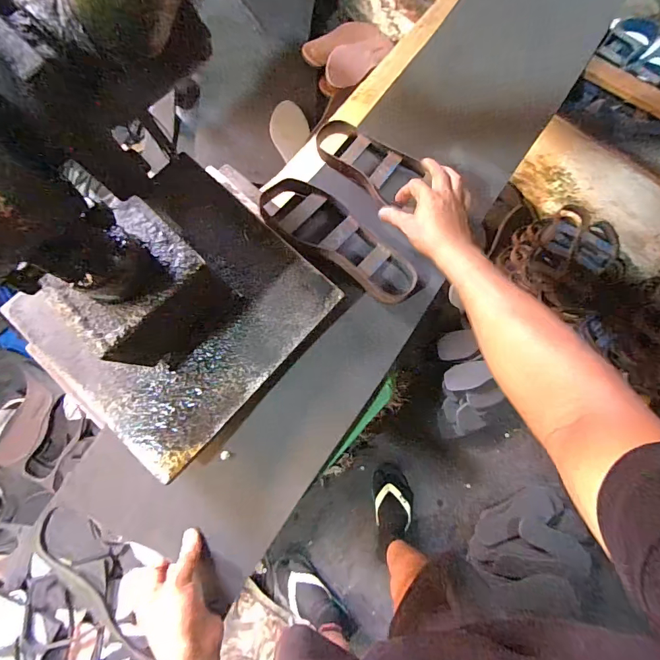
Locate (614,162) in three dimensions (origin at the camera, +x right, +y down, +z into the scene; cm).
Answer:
(62.8, -37.1, 82.7)

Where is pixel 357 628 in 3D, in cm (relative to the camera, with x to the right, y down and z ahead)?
(7.8, 80.5, 118.1)

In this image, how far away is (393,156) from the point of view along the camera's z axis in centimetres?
59.8

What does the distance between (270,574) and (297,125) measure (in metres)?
1.240

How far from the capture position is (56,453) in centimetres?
117.7

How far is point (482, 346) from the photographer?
44.1cm

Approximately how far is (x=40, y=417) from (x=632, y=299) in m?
1.582

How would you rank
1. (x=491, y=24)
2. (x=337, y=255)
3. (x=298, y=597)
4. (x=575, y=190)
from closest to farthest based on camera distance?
(x=337, y=255) → (x=491, y=24) → (x=575, y=190) → (x=298, y=597)

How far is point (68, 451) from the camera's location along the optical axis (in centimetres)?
118.4

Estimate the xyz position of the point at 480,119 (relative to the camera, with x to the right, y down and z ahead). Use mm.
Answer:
(262, -366, 654)

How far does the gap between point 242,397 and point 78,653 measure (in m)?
1.152

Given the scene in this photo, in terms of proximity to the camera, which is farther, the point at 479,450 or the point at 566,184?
the point at 479,450

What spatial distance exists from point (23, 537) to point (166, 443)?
103.9cm

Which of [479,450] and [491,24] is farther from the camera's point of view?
[479,450]

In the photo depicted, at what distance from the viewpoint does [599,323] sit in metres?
1.018

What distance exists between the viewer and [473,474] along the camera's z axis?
1.198 m

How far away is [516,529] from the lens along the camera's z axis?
3.682 ft

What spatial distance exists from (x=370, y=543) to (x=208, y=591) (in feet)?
2.759

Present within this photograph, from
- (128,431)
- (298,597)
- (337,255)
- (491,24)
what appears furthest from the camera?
(298,597)

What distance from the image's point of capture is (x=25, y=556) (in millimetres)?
1185

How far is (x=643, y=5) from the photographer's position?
154.0cm

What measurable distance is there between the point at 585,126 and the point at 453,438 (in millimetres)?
884
